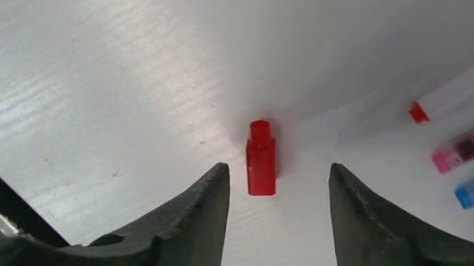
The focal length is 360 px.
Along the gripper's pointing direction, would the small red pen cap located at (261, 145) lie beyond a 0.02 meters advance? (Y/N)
N.

